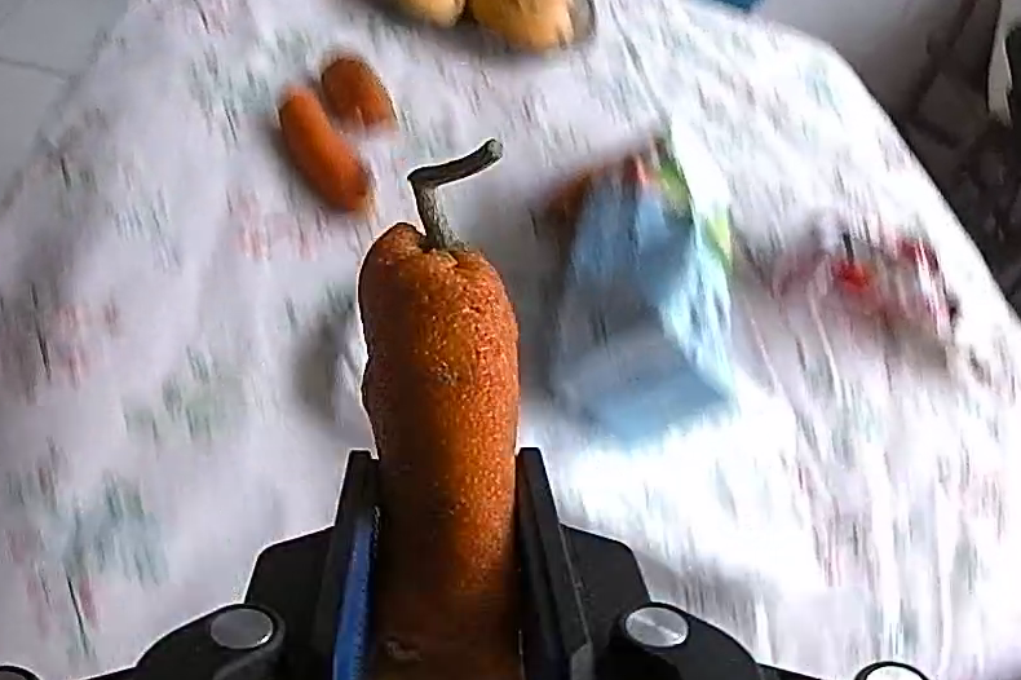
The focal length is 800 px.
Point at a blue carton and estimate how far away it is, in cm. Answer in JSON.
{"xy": [646, 301], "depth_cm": 23.1}
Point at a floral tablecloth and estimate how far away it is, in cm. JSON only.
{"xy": [181, 366], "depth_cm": 22.1}
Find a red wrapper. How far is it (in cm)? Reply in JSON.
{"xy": [879, 269], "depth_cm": 30.0}
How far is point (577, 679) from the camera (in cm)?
7.2
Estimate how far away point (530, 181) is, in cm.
34.2
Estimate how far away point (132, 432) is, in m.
0.201
